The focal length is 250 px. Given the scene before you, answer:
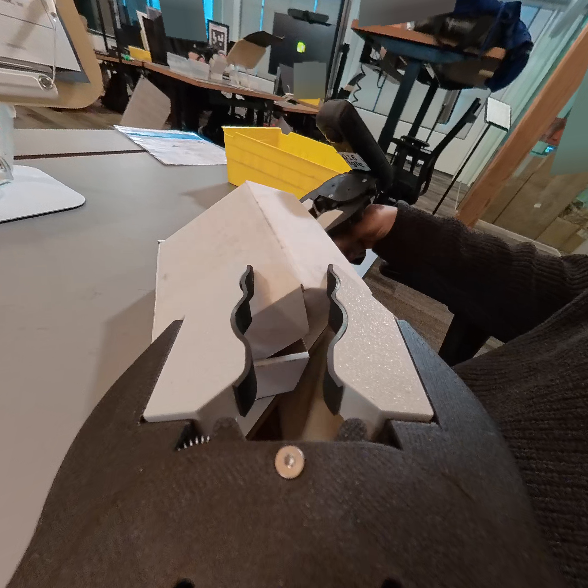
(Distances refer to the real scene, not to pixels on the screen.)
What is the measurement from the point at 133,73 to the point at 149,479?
478.6 centimetres

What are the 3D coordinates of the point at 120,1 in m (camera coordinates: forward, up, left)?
(3.908, 4.626, 2.744)

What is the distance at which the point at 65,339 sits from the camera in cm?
20.3

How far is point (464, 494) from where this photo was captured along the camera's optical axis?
49mm

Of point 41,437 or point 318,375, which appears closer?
point 41,437

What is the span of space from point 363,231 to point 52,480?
34.1cm

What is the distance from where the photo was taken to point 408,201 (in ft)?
6.196

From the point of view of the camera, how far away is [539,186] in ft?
10.277

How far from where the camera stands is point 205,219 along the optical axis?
0.213m

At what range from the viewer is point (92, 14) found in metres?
3.753

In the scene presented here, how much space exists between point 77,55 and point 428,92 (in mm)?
2594

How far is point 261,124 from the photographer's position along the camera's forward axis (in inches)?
119.88

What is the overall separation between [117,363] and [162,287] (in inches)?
2.82

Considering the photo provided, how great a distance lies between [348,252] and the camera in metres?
0.334

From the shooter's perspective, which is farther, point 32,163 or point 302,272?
point 32,163

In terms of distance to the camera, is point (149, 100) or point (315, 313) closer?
point (315, 313)

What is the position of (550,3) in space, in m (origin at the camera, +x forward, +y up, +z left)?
(3.648, 4.296, -3.789)

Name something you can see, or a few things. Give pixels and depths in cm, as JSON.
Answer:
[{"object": "yellow bin", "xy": [270, 156], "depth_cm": 45.8}, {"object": "white mailer box", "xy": [222, 254], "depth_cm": 17.6}, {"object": "paper sheet", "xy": [171, 146], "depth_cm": 64.7}]
